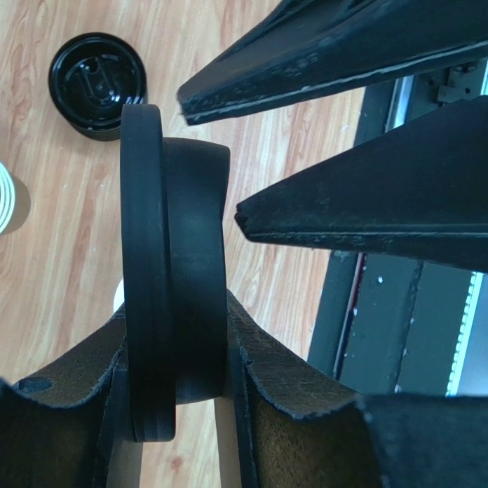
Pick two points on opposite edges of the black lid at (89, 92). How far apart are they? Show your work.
True span: about 8.8 cm
Opposite edges: (69, 121), (124, 42)
Span in the image = sqrt((124 - 69)^2 + (121 - 42)^2) = 96 px
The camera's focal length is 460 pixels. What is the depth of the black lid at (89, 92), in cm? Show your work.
Depth = focal length * true span / span in the image = 460 * 8.8 / 96 = 42.2 cm
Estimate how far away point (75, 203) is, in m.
0.494
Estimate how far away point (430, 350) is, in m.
0.490
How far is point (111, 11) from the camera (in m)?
0.492
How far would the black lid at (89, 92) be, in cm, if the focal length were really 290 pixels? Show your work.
Depth = focal length * true span / span in the image = 290 * 8.8 / 96 = 26.6 cm
